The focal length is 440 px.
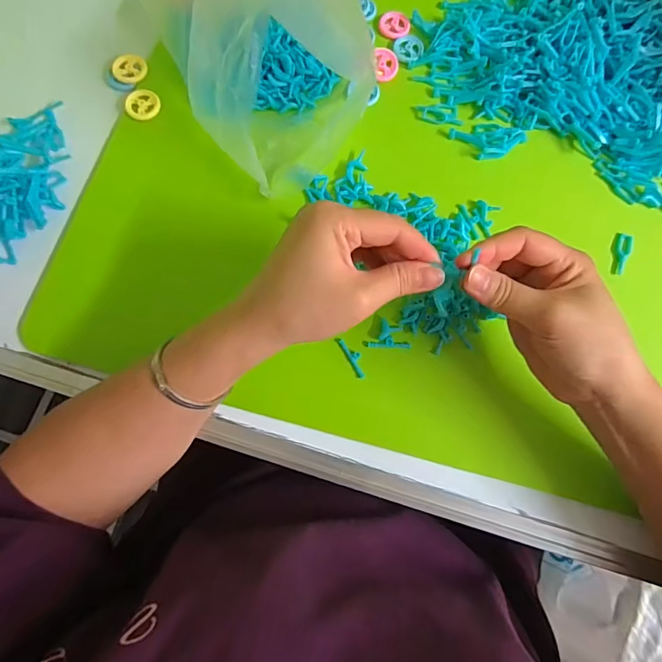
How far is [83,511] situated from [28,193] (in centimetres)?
24.2

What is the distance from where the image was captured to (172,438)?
297 millimetres

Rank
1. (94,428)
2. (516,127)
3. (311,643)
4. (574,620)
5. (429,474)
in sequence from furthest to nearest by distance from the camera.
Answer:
1. (574,620)
2. (516,127)
3. (429,474)
4. (94,428)
5. (311,643)

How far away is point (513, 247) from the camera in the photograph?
263mm

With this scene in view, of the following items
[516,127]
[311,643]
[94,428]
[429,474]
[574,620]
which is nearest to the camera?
[311,643]

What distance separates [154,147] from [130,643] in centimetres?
33.6

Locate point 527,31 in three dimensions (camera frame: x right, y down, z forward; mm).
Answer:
(181, -276, 372)

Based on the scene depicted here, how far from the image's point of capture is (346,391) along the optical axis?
34.3cm

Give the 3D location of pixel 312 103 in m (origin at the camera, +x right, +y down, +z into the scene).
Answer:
(-0.016, -0.205, 0.376)

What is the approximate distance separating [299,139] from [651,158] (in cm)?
30.7

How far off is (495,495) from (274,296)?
0.227 metres

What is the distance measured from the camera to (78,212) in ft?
1.172

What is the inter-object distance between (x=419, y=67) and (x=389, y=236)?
23.4 cm

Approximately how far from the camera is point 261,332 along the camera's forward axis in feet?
0.830

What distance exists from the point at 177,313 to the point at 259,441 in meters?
0.124

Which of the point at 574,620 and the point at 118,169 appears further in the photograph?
the point at 574,620

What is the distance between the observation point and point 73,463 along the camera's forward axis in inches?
10.93

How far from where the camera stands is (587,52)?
0.355 metres

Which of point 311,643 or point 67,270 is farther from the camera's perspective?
point 67,270

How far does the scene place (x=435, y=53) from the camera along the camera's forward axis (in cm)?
38.1

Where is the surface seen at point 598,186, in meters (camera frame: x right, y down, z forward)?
(0.238, -0.130, 0.370)

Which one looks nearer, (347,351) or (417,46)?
(347,351)

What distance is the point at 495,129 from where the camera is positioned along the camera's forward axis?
1.225ft
